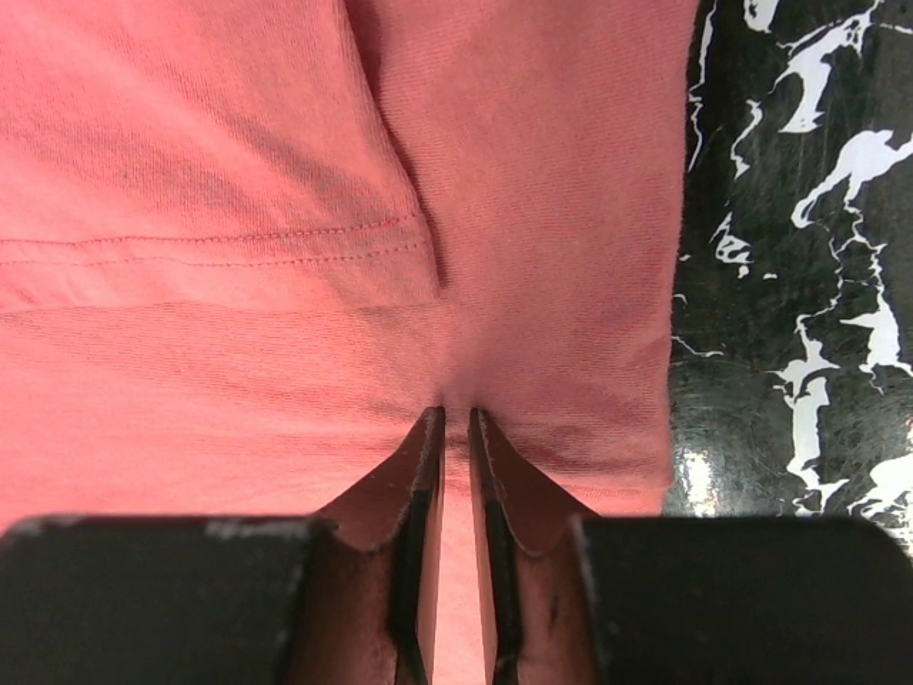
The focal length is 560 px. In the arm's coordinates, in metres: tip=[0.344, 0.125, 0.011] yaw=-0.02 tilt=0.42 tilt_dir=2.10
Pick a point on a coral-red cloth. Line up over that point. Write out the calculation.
Coral-red cloth: pixel (296, 224)
Where the gripper would land: (458, 412)
Offset right in the picture ≈ -0.037 m
Offset up in the picture ≈ 0.052 m
Picture right, in the arm's axes = (cos(yaw), sin(yaw)) = (cos(-0.02), sin(-0.02)) = (1.000, -0.020)
Picture up, in the arm's axes = (-sin(yaw), cos(yaw)) = (0.020, 1.000)
Move = offset right × picture right + offset up × picture up = -0.037 × (1.000, -0.020) + 0.052 × (0.020, 1.000) = (-0.036, 0.053) m
New position = tip + move = (0.344, 0.125) + (-0.036, 0.053) = (0.308, 0.178) m
Length of the move = √((-0.036)² + 0.053²) = 0.064 m
Lined up already (within 0.02 m)? 0.064 ≥ 0.02, so no
